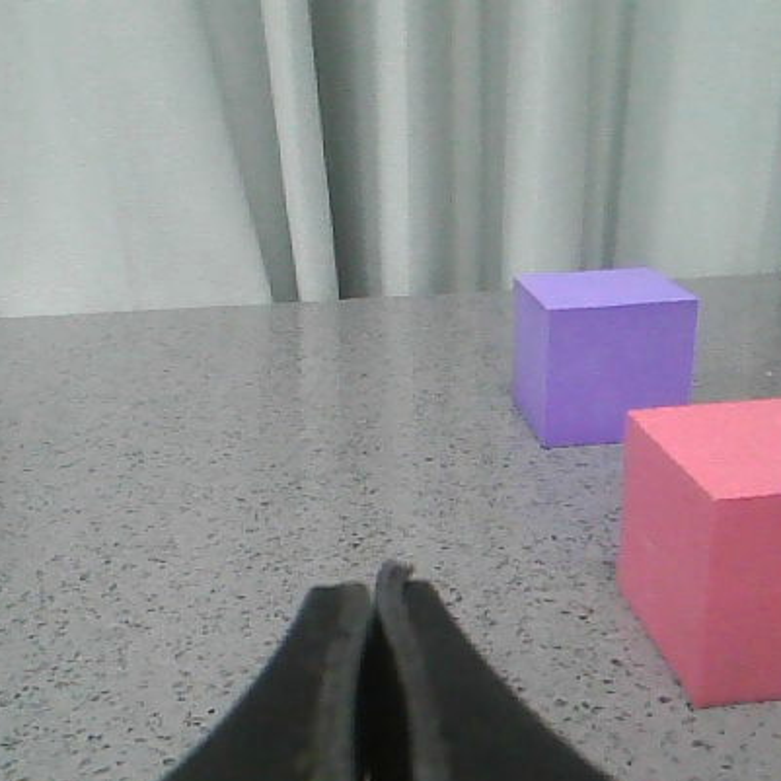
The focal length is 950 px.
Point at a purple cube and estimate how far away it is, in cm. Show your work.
Pixel: (606, 335)
Edges: (515, 358), (692, 358)
Apparent span = 692 - 515 = 177 px
True span ≈ 7.6 cm
Distance from the camera = focal length * true span / apparent span = 950 * 7.6 / 177 = 40.8 cm
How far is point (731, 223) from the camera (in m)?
0.65
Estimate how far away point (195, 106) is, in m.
0.60
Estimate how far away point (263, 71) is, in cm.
61.7
